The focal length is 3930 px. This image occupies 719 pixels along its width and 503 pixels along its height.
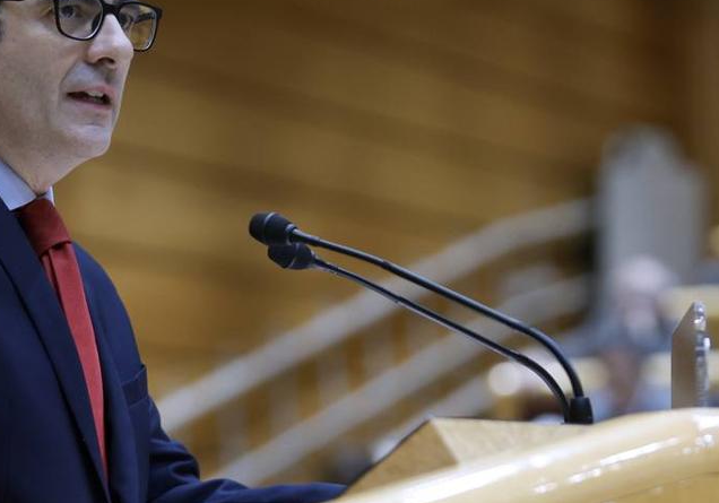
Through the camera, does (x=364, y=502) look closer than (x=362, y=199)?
Yes

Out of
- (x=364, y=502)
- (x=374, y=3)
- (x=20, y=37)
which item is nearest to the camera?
(x=364, y=502)

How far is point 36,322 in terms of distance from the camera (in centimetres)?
292

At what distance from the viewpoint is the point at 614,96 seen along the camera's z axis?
17864mm

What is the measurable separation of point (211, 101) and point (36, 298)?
33.7 ft

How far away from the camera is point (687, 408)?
267 centimetres

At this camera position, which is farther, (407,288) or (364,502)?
(407,288)

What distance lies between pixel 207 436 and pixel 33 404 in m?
9.70

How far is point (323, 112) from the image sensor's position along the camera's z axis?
1419 cm

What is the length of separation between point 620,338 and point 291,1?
7.59 feet

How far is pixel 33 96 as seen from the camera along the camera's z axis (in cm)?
302

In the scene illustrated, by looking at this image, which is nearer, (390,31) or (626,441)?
(626,441)

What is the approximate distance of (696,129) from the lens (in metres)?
18.9

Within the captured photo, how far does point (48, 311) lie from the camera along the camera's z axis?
9.67 ft

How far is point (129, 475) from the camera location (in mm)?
2986

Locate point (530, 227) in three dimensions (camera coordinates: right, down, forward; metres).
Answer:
(0.70, -0.10, 16.07)

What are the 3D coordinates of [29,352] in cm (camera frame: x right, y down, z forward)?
(-24, 7, 288)

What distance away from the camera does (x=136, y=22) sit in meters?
3.14

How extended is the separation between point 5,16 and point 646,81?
1549 centimetres

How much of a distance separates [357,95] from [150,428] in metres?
11.2

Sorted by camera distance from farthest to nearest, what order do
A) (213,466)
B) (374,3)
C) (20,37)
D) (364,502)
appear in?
(374,3) > (213,466) > (20,37) > (364,502)

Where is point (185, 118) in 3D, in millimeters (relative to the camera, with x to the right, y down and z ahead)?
(-574, -441, 12988)

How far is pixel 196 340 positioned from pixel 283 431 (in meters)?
0.48
